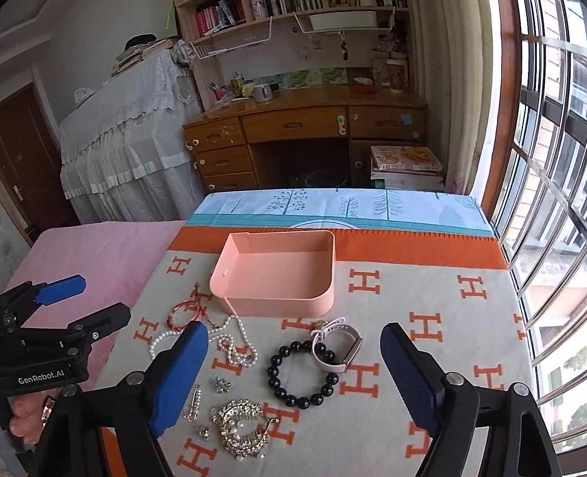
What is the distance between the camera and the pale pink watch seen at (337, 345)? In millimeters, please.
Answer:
306
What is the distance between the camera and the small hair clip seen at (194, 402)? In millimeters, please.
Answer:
270
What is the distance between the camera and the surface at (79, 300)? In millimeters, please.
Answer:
644
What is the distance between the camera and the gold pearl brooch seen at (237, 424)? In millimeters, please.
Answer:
241
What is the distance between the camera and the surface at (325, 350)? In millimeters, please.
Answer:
295
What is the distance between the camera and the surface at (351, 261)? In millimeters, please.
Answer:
407
